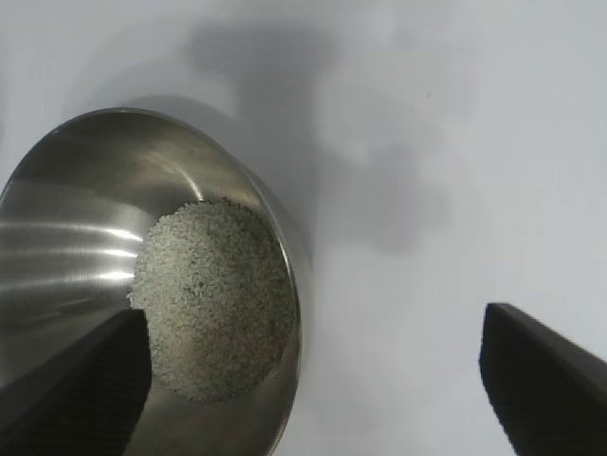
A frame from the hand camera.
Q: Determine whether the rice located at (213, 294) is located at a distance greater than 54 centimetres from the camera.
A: no
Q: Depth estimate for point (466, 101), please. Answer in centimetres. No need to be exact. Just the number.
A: 26
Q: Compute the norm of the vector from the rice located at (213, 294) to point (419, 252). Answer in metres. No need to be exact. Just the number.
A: 0.12
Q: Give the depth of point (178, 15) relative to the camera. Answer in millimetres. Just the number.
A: 320
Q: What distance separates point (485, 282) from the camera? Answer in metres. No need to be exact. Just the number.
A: 0.25
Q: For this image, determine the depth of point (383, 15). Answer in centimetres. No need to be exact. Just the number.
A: 28
